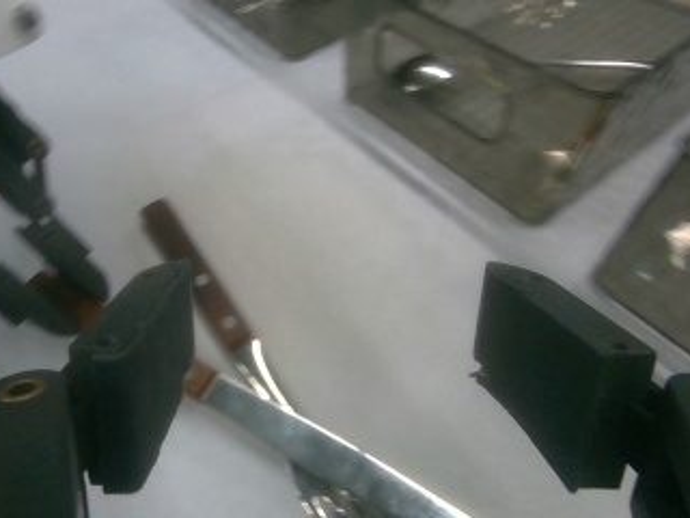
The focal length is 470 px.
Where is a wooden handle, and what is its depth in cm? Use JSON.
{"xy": [227, 324], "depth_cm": 20.2}
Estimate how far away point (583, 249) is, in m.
0.22
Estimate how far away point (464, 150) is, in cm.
24.0
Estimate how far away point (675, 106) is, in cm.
23.8
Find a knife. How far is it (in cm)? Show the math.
Pixel: (320, 452)
Endpoints: (313, 471), (334, 436)
Apparent size = √((334 - 313)² + (471 - 436)²) = 41 px
Real size ≈ 1.5 cm
Depth = focal length · real size / apparent size = 470 · 1.5 / 41 = 17.2 cm
